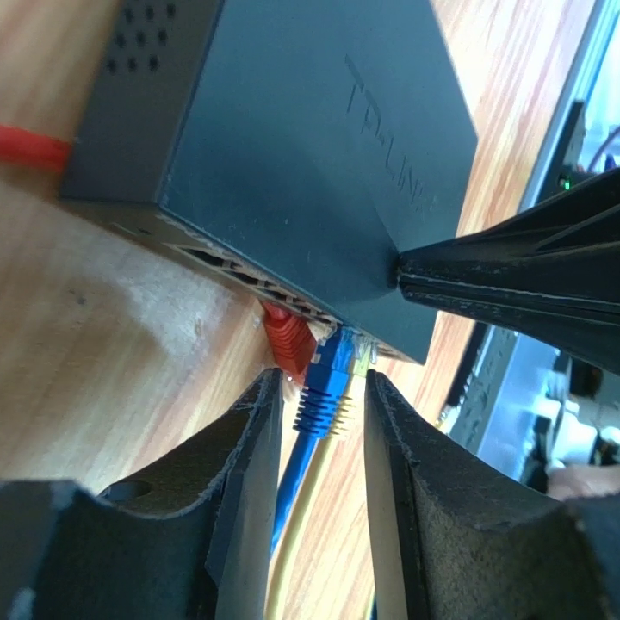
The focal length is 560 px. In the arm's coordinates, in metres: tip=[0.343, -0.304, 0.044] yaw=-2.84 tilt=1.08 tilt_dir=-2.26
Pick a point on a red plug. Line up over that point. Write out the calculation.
Red plug: at (289, 334)
Where the gripper would land: (229, 356)
Offset right in the picture ≈ 0.021 m
Offset up in the picture ≈ 0.002 m
Picture right, in the arm's axes = (cos(yaw), sin(yaw)) = (cos(-2.84), sin(-2.84)) = (-0.955, -0.297)
Picture up, in the arm's axes = (-sin(yaw), cos(yaw)) = (0.297, -0.955)
Move = offset right × picture right + offset up × picture up = 0.021 × (-0.955, -0.297) + 0.002 × (0.297, -0.955) = (-0.019, -0.008) m
New position = tip + move = (0.343, -0.304) + (-0.019, -0.008) = (0.324, -0.312) m
Length of the move = √((-0.019)² + (-0.008)²) = 0.021 m
Lined up before moving (within 0.02 m)? 0.021 ≥ 0.02, so no
